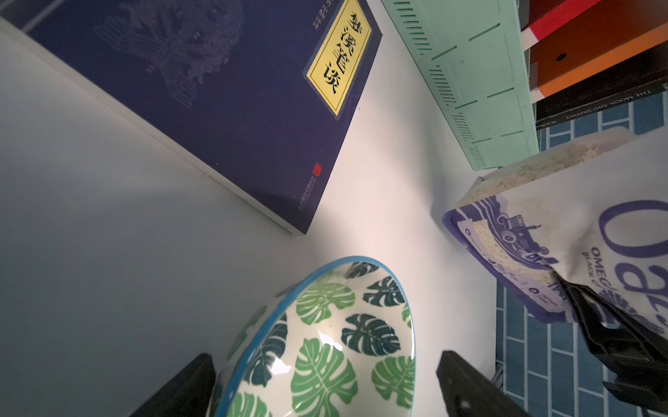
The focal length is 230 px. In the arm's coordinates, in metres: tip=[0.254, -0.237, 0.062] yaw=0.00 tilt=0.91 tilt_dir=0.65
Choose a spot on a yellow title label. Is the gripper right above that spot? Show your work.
Yellow title label: at (337, 59)
Spot straight below the gripper: (272, 328)
Offset right in the image ~ 0.051 m
Offset up in the image ~ 0.159 m
Image right, in the arm's axes = (cos(yaw), sin(yaw)) = (cos(0.00), sin(0.00)) = (1.000, 0.000)
Image up, in the arm's axes = (-sin(yaw), cos(yaw)) = (0.000, 1.000)
Move = offset right * image right + offset up * image up = 0.051 * (1.000, 0.000) + 0.159 * (0.000, 1.000) = (0.051, 0.159) m
Target = tip + move = (0.254, -0.237) + (0.051, 0.159) = (0.305, -0.078) m
Length of the move = sqrt(0.051**2 + 0.159**2) = 0.167 m
Lined up (within 0.02 m)? 0.167 >= 0.02, so no
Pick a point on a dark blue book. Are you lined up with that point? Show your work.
Dark blue book: at (242, 75)
Spot straight below the gripper: (272, 328)
Offset right in the image ~ -0.016 m
Offset up in the image ~ 0.120 m
Image right, in the arm's axes = (cos(yaw), sin(yaw)) = (cos(0.00), sin(0.00)) = (1.000, 0.000)
Image up, in the arm's axes = (-sin(yaw), cos(yaw)) = (0.000, 1.000)
Move = offset right * image right + offset up * image up = -0.016 * (1.000, 0.000) + 0.120 * (0.000, 1.000) = (-0.016, 0.120) m
Target = tip + move = (0.254, -0.237) + (-0.016, 0.120) = (0.238, -0.117) m
Length of the move = sqrt((-0.016)**2 + 0.120**2) = 0.121 m
Lined up (within 0.02 m)? 0.121 >= 0.02, so no
